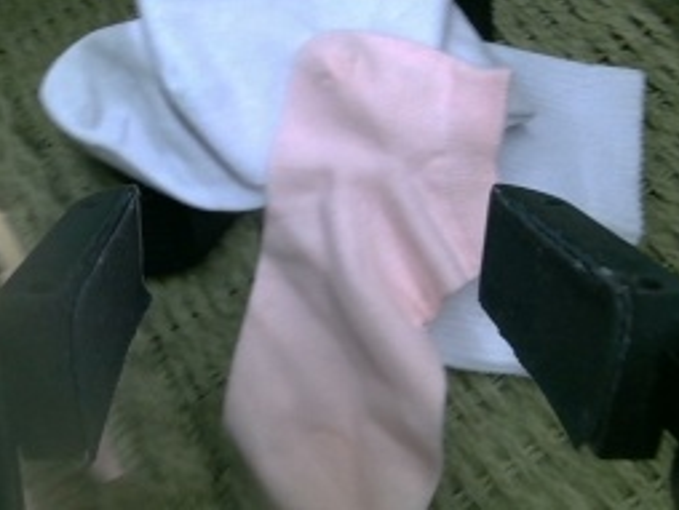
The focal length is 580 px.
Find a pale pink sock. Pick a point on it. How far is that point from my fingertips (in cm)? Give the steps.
Where the fingertips would meet: at (307, 222), depth: about 11.2 cm
Pale pink sock: at (388, 132), depth: about 18.8 cm
Ahead = object depth - fingertip depth = 18.8 - 11.2 = 7.6 cm
Right of the fingertips: about 3.2 cm
Down from the fingertips: about -2.5 cm
Total distance = sqrt(ahead^2 + right^2 + down^2) = sqrt(7.6^2 + 3.2^2 + (-2.5)^2) = 8.6 cm
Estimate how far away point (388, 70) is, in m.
0.193
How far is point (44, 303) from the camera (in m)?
0.069
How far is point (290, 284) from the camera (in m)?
0.208
